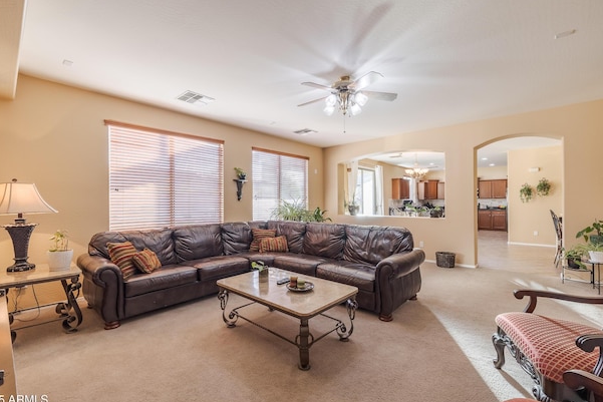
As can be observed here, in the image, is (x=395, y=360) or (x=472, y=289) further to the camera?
(x=472, y=289)

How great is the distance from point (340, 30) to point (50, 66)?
3.22 metres

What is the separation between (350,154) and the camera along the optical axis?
7.06m

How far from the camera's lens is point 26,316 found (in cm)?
304

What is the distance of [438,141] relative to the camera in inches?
221

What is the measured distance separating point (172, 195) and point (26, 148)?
1805 millimetres

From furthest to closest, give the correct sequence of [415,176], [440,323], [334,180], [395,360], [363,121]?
[415,176] > [334,180] > [363,121] > [440,323] > [395,360]

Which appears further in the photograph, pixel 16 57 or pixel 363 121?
pixel 363 121

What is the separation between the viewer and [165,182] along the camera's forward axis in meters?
4.41

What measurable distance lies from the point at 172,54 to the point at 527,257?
784 cm

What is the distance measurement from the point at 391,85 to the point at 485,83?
3.93ft

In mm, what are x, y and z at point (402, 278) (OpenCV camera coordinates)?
(1199, 917, 3170)

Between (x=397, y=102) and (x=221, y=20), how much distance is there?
2859 millimetres

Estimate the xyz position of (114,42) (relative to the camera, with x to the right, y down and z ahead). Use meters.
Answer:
(-1.76, -1.50, 2.53)

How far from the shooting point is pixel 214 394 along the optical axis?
1810 millimetres

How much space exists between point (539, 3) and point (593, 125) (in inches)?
132

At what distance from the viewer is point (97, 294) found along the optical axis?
2817 mm

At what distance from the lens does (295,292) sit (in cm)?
252

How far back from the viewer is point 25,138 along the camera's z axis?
322cm

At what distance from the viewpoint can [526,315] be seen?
192 cm

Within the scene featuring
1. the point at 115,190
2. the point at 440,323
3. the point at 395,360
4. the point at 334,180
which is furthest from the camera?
the point at 334,180

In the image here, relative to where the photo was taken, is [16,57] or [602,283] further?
[602,283]

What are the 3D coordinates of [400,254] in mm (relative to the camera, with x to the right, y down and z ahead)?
(1257, 676, 3397)
